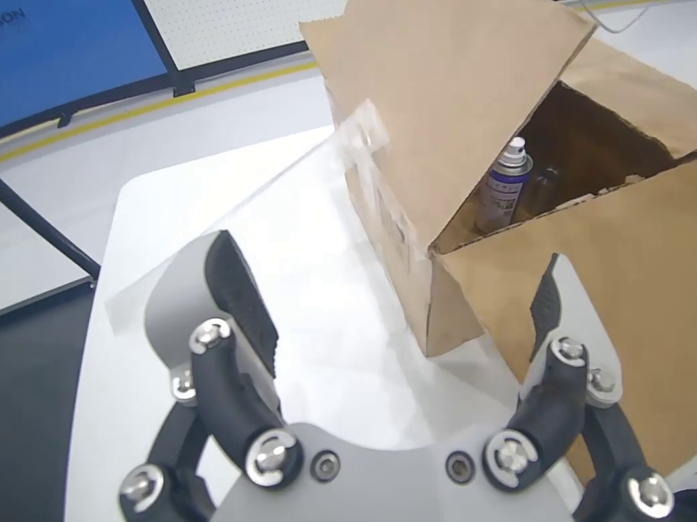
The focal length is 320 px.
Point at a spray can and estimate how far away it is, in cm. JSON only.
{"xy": [503, 184], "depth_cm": 30.7}
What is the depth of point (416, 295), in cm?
23.6
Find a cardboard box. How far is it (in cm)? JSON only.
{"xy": [684, 228], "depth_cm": 16.5}
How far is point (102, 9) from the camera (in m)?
1.626
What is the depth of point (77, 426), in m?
0.270
